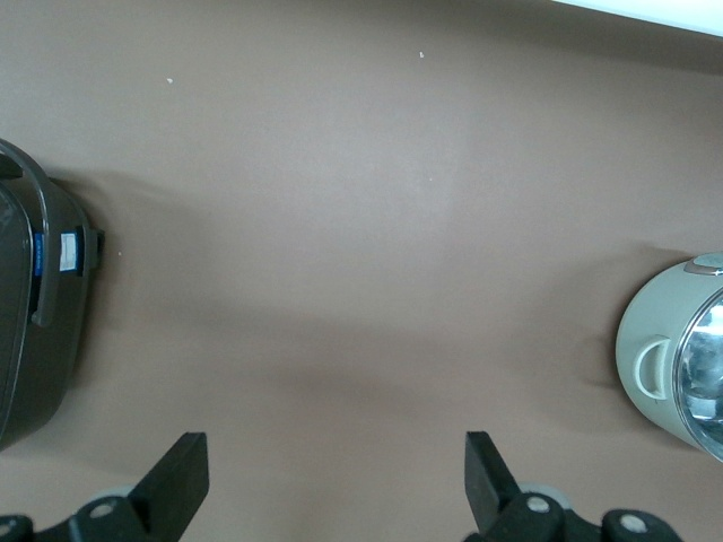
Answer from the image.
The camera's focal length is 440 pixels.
Is the point at [134, 295] in excess of 1400 millimeters from the lens?
A: Yes
B: No
=> B
Is it more than 260 millimeters from the camera to the point at [392, 437]?
A: Yes
B: No
=> A
how far is it the point at [318, 465] to the point at [462, 108]
A: 277 millimeters
B: 540 millimeters
=> B
Guess how far the point at [630, 87] is from the lens.
A: 1042 millimeters
B: 583 millimeters
=> B
I'd like the distance from the camera to the point at [462, 108].
A: 158 millimeters
B: 304 millimeters
C: 586 millimeters
=> C
What's the z-distance of the point at [197, 157] from the camera?
A: 139 millimeters
B: 593 millimeters
C: 1224 millimeters
D: 287 millimeters
=> B
For the log: distance between the point at [450, 351] and the point at [630, 87]?
A: 433 millimeters
B: 775 millimeters
=> A
